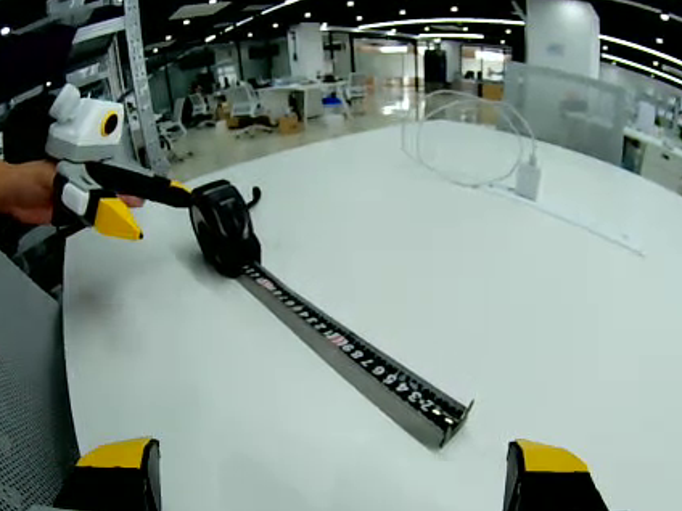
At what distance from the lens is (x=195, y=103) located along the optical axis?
4.962 m

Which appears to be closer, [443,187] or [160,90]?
[443,187]

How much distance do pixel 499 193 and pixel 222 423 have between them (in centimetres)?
46.2

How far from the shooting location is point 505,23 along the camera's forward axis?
15.053ft

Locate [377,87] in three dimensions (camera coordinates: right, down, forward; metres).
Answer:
(0.618, -2.854, 5.257)

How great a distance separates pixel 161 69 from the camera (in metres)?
4.696

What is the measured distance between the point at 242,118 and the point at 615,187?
5.218 m

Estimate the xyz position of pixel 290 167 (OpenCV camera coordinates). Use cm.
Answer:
(-9.5, -16.6, 62.4)

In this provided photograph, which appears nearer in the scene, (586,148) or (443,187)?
(443,187)

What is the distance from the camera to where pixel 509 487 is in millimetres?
80

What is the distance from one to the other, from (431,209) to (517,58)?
6403mm

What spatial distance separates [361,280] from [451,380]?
129mm

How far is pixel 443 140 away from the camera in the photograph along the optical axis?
739mm

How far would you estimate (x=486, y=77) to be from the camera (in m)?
5.112

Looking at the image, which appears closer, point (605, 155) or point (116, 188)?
point (116, 188)

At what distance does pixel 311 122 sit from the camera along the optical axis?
189.57 inches

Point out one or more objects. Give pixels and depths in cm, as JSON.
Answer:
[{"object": "case", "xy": [225, 224], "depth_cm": 30.6}]

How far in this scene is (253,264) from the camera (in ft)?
1.073
